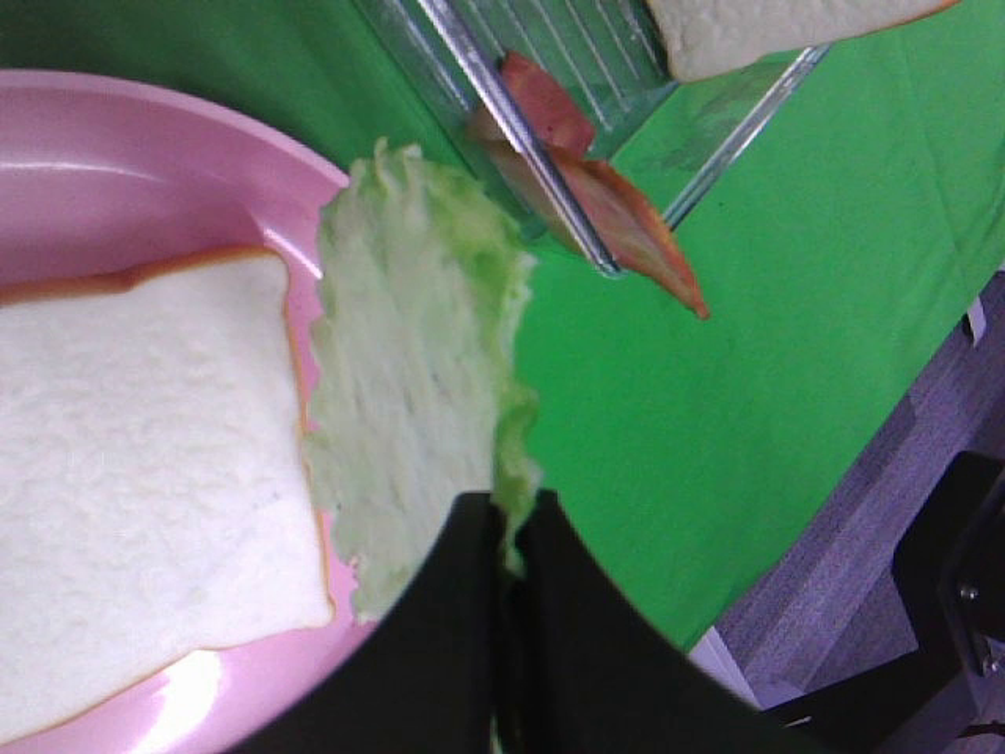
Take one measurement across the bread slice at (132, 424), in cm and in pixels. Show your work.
True span ≈ 9.7 cm
Edge pixels: (112, 275), (165, 664)
Span in pixels = √((165 − 112)² + (664 − 275)²) = 393 px
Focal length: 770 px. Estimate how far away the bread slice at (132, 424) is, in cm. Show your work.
Depth = focal length × true span / span in pixels = 770 × 9.7 / 393 = 19.0 cm
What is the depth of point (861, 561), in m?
1.709
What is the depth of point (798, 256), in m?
0.352
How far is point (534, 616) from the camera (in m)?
0.085
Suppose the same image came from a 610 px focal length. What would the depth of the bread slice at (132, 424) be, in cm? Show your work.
Depth = focal length × true span / span in pixels = 610 × 9.7 / 393 = 15.1 cm
